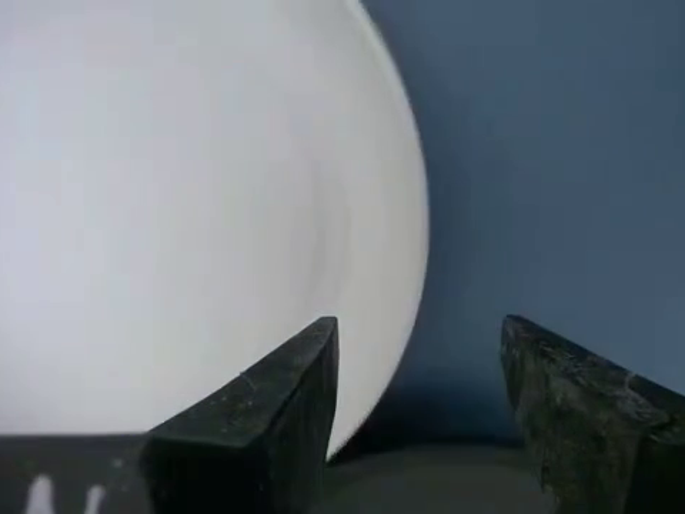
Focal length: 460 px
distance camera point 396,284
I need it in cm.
Around 14.8 centimeters.

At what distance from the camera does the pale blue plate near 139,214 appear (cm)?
That's 15.1 centimeters.

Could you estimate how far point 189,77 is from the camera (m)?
0.140 meters, roughly.

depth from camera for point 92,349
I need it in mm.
165 millimeters.

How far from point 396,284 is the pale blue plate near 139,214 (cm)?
Around 8.4 centimeters, point to point.

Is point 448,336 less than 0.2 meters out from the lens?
yes

